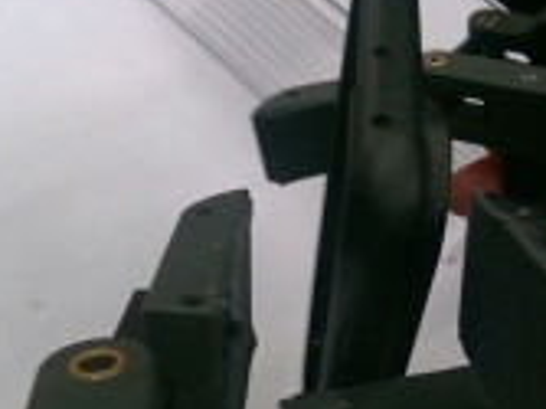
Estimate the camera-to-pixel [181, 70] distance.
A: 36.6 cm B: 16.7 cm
A
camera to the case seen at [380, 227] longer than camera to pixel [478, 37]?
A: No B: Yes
A
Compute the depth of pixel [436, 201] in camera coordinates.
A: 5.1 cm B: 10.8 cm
B
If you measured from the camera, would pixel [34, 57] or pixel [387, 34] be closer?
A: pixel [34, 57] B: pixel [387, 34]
B
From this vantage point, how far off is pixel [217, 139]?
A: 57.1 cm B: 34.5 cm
B
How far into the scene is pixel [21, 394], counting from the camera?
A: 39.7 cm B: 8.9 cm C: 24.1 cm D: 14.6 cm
C
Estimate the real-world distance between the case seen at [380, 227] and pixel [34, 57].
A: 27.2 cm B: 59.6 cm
A
